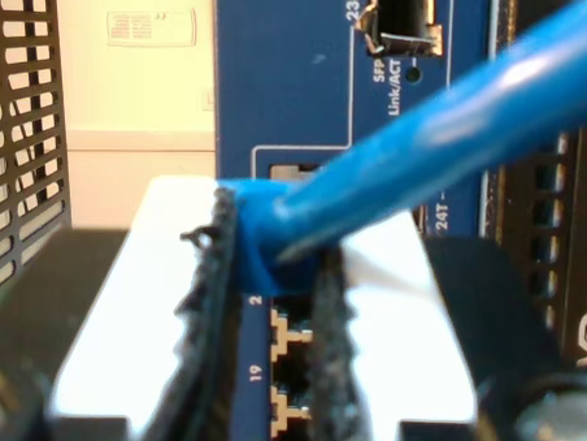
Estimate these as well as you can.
Please verify whether the lens is less than 1 in from the surface at (162, 311). (yes/no)

no

Looking at this photo, is the surface at (178, 262) or the surface at (537, 294) farther from where the picture was taken?

the surface at (537, 294)

Report the depth value at the surface at (335, 132). No need to be exact.

5 in

How far back from the lens is the surface at (138, 59)? No need to be exact.

106 in

Looking at this photo, what's the depth of the surface at (338, 263)? No need to be exact.

3 in

Given 3 in, is the surface at (460, 13) nearer the camera than that? (yes/no)

no

Distance from the surface at (335, 132) to the surface at (138, 59)? No need to be exact.

105 in

